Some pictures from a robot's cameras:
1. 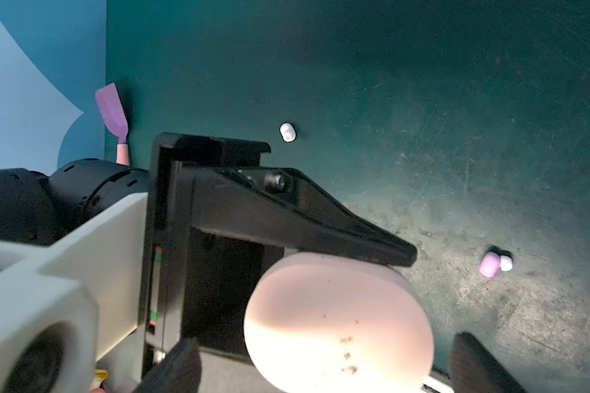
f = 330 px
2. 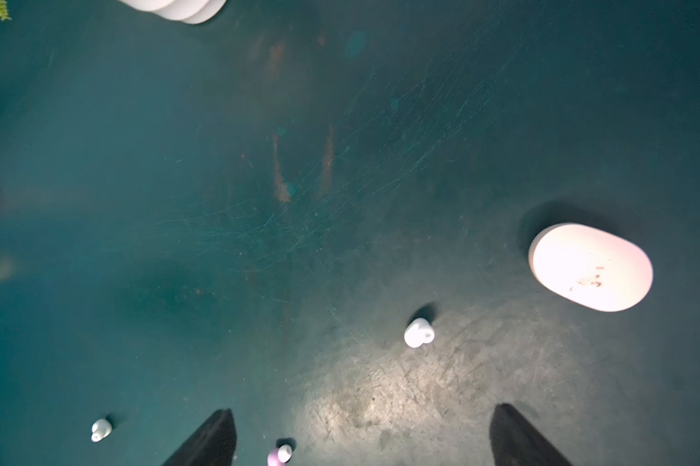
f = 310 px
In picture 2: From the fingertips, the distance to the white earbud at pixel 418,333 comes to 5 inches.
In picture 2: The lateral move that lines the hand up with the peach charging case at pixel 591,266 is 5 inches to the right.
